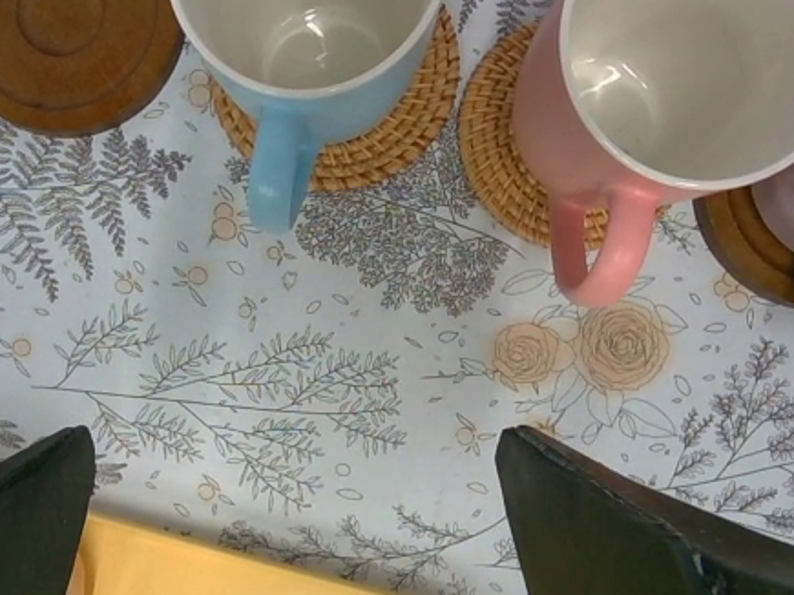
Distance of the pink cup @ (696,55) from the gripper fingertips, in centimeters?
Answer: 21.7
gripper to the woven coaster @ (504,187): go left or go right?
Answer: right
Am I, at my fingertips, closer than 13 cm to the light blue cup @ (305,8)?
Answer: no
Project the fingertip-to-woven coaster @ (504,187) vector onto the approach axis: how long is it, in centimeters?
Answer: 16.4
